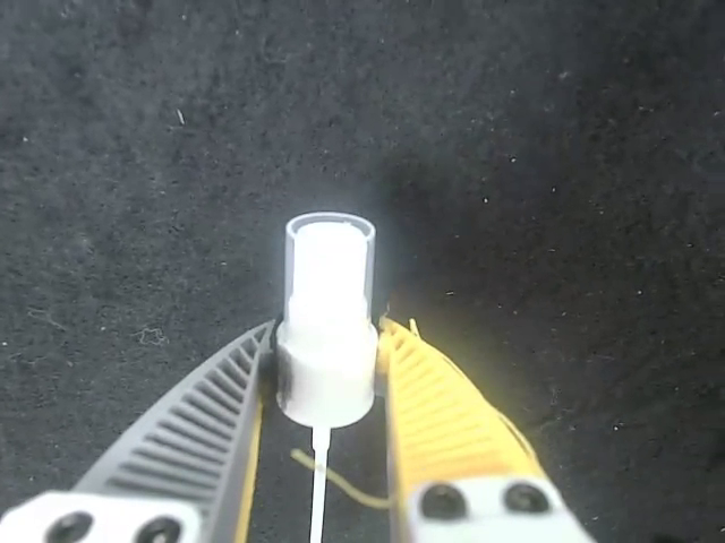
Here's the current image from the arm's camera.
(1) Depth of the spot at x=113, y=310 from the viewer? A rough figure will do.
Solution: 0.16 m
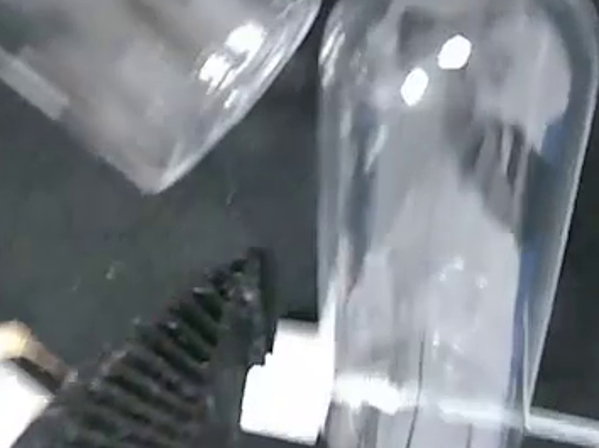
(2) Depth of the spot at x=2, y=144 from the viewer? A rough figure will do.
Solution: 0.16 m
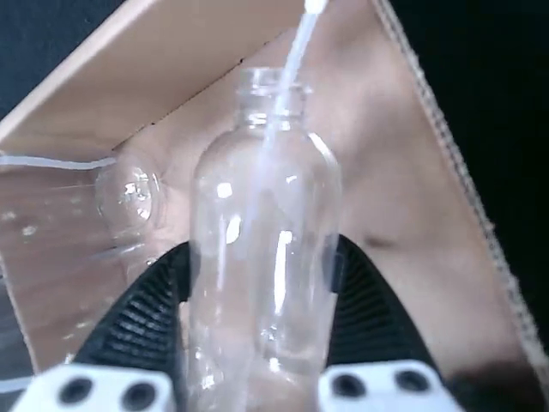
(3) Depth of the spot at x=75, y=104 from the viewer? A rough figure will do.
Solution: 0.13 m
